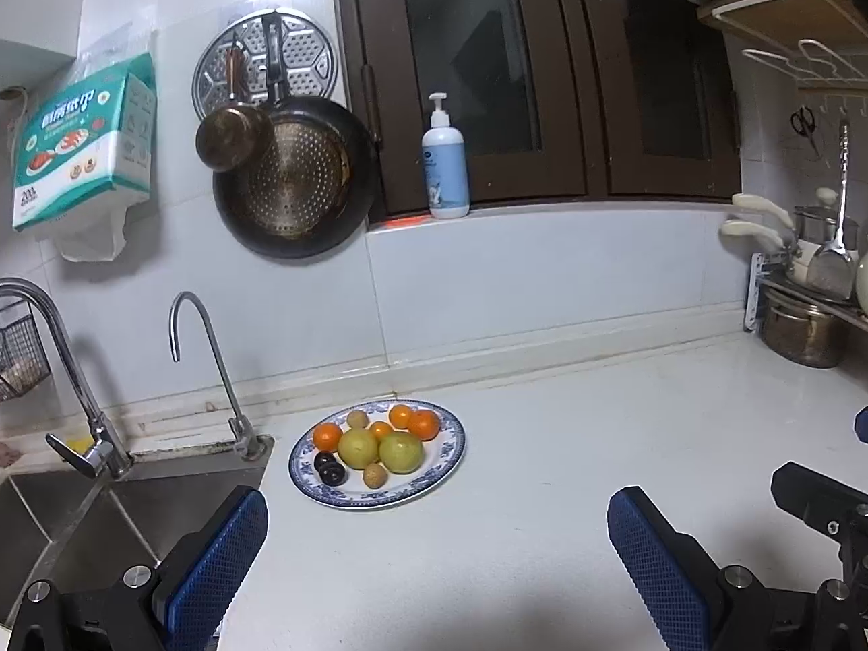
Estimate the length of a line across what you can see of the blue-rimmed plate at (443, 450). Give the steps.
Physical size ≈ 21.5 cm
Edge pixels: (289, 471), (464, 436)
Size in pixels = √((464 - 289)² + (471 - 436)²) = 178 px
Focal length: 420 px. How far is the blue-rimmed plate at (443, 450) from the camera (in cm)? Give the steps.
Distance = focal length · physical size / size in pixels = 420 · 21.5 / 178 = 50.7 cm
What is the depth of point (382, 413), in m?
0.571
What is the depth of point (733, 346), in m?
0.630
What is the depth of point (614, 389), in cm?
56.3
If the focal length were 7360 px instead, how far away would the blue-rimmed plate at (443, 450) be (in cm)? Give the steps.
Distance = focal length · physical size / size in pixels = 7360 · 21.5 / 178 = 889.0 cm
